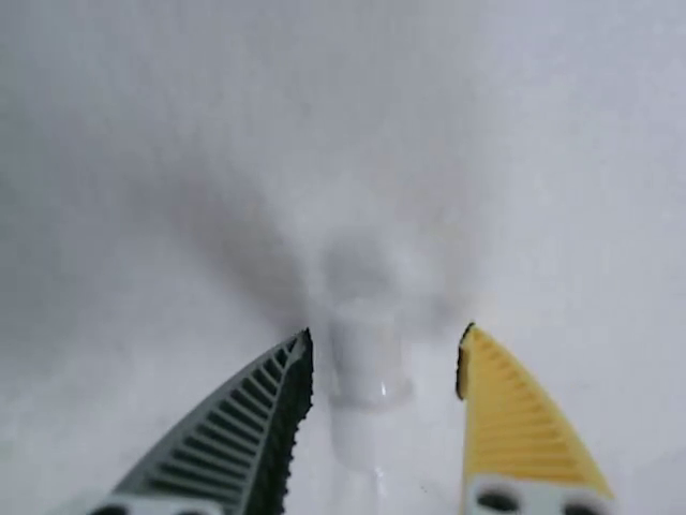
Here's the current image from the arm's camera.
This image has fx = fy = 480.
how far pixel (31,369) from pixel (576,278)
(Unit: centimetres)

Somewhere around 15.6 centimetres.

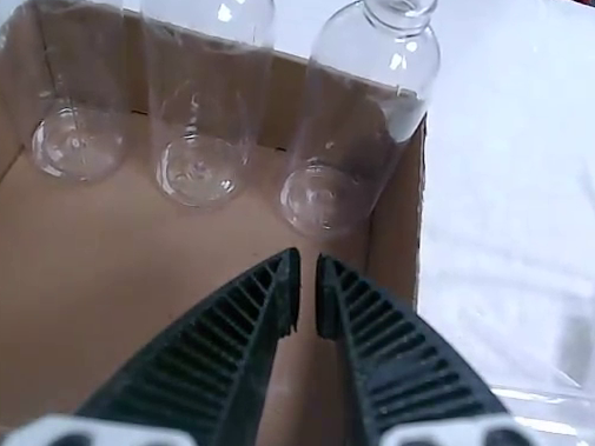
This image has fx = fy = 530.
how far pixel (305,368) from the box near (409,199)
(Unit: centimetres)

Somewhere around 7.6 centimetres.

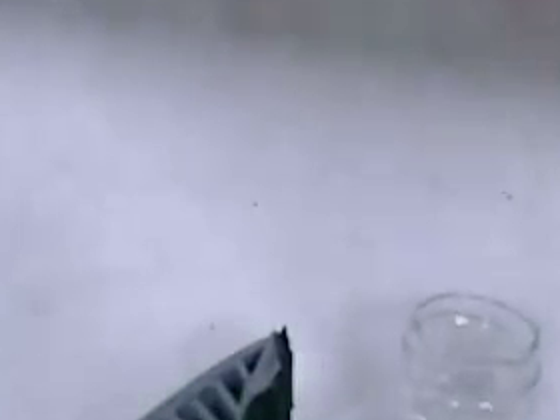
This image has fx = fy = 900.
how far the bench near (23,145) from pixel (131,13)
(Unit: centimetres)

Somewhere around 2.7 centimetres.

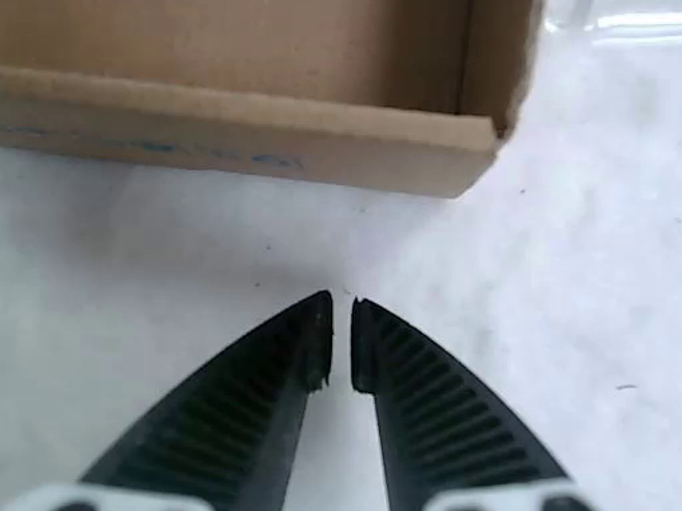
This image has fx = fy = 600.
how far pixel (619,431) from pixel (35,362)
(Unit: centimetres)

Somewhere around 15.8 centimetres.

